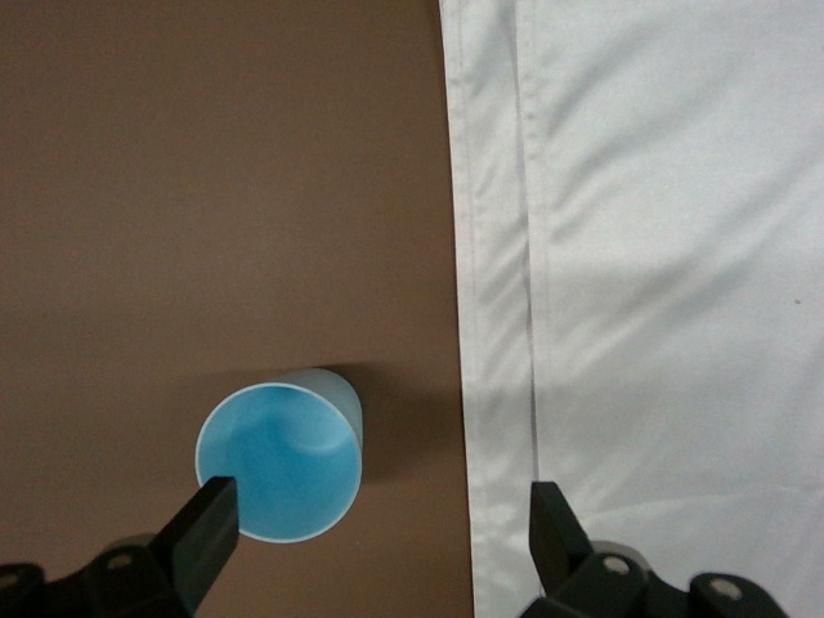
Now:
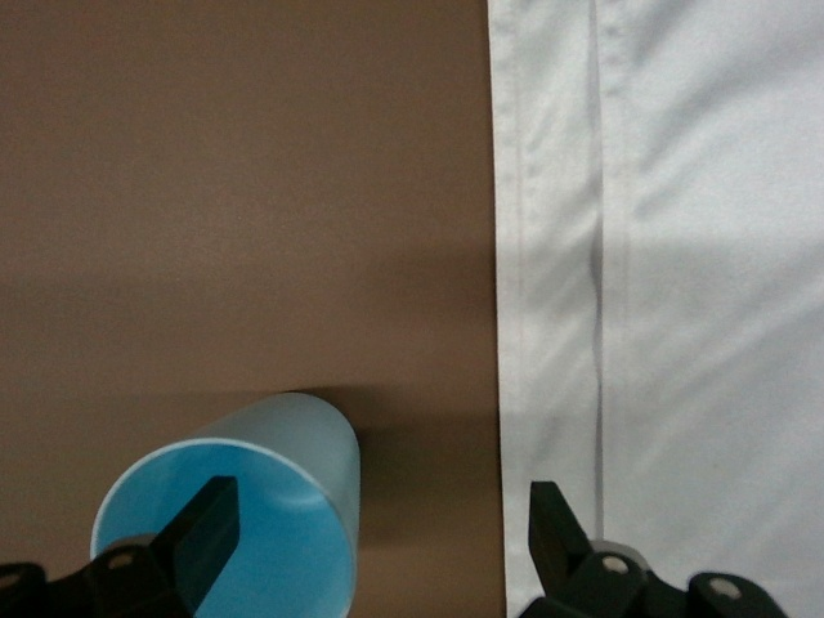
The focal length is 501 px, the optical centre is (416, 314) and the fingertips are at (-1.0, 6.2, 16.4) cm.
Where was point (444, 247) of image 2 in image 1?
[420, 264]
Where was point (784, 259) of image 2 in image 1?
[657, 269]
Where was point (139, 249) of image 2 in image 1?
[203, 267]
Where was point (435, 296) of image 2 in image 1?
[414, 298]
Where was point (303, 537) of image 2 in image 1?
[321, 469]
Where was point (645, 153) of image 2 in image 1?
[557, 198]
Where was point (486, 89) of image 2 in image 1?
[447, 154]
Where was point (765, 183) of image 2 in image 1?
[641, 217]
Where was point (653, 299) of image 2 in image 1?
[566, 298]
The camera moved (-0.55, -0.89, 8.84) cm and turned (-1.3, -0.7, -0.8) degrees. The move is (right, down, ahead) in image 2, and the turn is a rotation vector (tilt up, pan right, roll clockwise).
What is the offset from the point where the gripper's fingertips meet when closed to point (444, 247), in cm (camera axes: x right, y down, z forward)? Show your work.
Same point in image 1: (420, 264)
Lens distortion: small
Corrected for the turn = (420, 264) rotated by (1.3, 0.7, 0.8) degrees = (427, 253)
Disparity in x = 427 - 444 = -17 px
Pixels from centre = 427 - 416 = 11 px
Depth = (focal length * move right - pixels from centre * move ahead) / disparity = (501 * (-0.55) - 11 * 8.84) / (-17) = (-275.55 - 97.24) / (-17) = -372.79 / (-17) = 21.9 cm
Right of the camera = (x - centre x) * depth / focal length = (444 - 416) * 21.9 / 501 = 1.2 cm
Down from the camera = (y - centre y) * depth / focal length = (247 - 314) * 21.9 / 501 = -2.9 cm
From the fingertips = (right, down, depth) - fingertips = (1.2, -2.9, 21.9) - (-1.0, 6.2, 16.4) = (2.2, -9.1, 5.5) cm
Is that point where the fingertips would close? no
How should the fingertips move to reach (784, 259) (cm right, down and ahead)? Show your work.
Same point in image 1: (657, 269)
Lens distortion: small
Corrected for the turn = (657, 269) rotated by (1.3, 0.7, 0.8) degrees = (666, 261)
Disparity in x = 666 - 784 = -118 px
Pixels from centre = 666 - 416 = 250 px
Depth = (focal length * move right - pixels from centre * move ahead) / disparity = (501 * (-0.55) - 250 * 8.84) / (-118) = (-275.55 - 2210) / (-118) = -2485.55 / (-118) = 21.1 cm
Right of the camera ≈ 15.7 cm
Down from the camera ≈ -2.4 cm
From the fingertips = (right, down, depth) - fingertips = (15.7, -2.4, 21.1) - (-1.0, 6.2, 16.4) = (16.7, -8.6, 4.7) cm
Is that point where the fingertips would close? no
